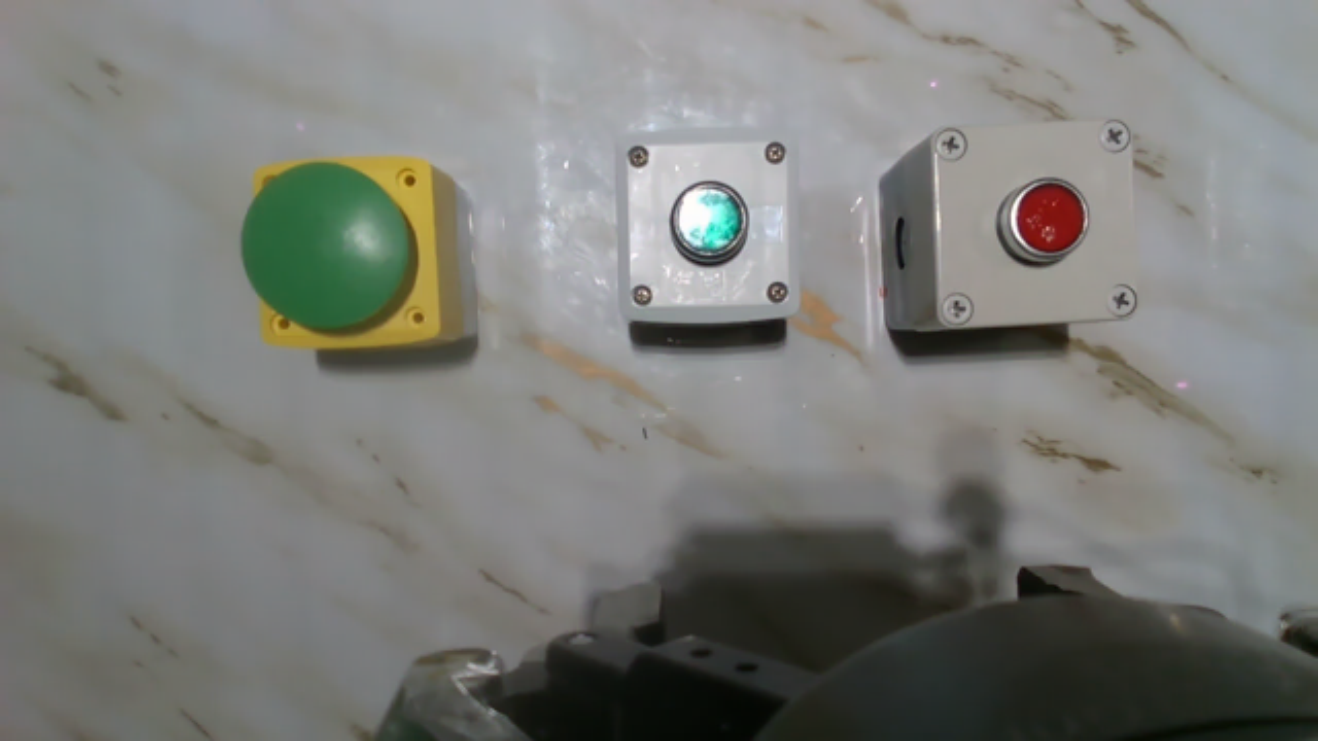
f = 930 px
Q: Set down on a tray, which would leave less free space on it, the small green button at pixel 326,237 or the small red button at pixel 1051,208?
A: The small green button.
Q: Which should a helper touch first if told to work through the objects from right to left in this photo, the small red button at pixel 1051,208 or the small green button at pixel 326,237?
A: The small red button.
Q: If the image is cropped to the columns between its left edge and the small green button at pixel 326,237's center, is the small red button at pixel 1051,208's center inside the crop?
A: No.
Q: If a slot were just wide enough for the small red button at pixel 1051,208 to pass through, could the small green button at pixel 326,237 pass through it too?
A: No.
Q: Would tapping the yellow box at pixel 423,318 from the right move it closer to the middle of the image?
A: No.
